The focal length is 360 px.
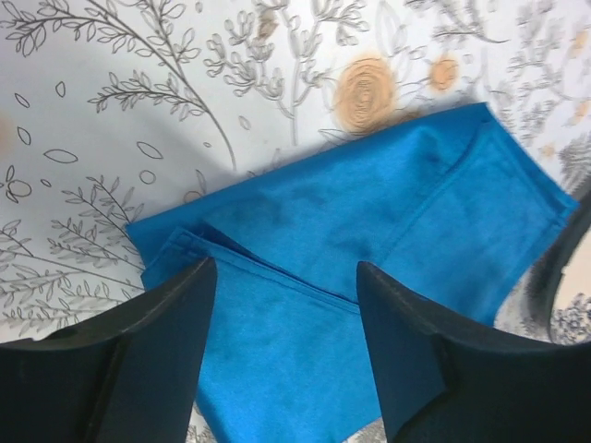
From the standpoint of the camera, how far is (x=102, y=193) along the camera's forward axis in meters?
0.147

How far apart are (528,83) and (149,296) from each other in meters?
0.275

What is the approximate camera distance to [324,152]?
18.1 centimetres

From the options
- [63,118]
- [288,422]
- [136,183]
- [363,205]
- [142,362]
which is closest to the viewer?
[142,362]

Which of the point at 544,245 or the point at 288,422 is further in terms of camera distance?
the point at 544,245

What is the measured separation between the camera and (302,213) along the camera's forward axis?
7.34 inches

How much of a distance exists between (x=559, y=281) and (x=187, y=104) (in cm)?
35.9

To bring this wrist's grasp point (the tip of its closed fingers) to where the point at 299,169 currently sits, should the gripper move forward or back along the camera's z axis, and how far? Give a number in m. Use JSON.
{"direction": "forward", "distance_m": 0.026}

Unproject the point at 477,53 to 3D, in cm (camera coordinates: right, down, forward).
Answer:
(11.3, -10.2, 21.3)

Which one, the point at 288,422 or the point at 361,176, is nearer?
the point at 361,176

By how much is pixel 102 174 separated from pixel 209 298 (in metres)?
0.065

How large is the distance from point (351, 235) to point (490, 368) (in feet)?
0.527

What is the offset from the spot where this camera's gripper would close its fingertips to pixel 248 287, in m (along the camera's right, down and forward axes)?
(-0.019, 0.014, 0.034)

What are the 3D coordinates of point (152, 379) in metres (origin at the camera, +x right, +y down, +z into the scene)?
(-0.032, 0.037, 0.085)

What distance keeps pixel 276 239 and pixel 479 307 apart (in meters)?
0.234

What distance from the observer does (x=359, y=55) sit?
0.178 m

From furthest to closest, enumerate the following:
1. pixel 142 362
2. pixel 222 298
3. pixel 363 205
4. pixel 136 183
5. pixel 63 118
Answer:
pixel 363 205
pixel 222 298
pixel 136 183
pixel 63 118
pixel 142 362

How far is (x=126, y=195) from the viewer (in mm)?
151

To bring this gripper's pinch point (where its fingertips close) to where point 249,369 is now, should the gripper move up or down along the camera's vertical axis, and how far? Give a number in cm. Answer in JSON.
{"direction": "down", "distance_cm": 6.2}

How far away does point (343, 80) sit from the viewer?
179mm

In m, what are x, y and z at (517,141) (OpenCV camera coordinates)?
(0.166, -0.060, 0.259)

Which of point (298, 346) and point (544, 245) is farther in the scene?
point (544, 245)

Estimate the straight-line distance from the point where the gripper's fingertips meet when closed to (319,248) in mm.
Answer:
58

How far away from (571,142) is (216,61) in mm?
303

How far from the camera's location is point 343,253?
8.47 inches

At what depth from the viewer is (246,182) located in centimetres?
16.8

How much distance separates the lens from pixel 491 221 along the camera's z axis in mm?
281
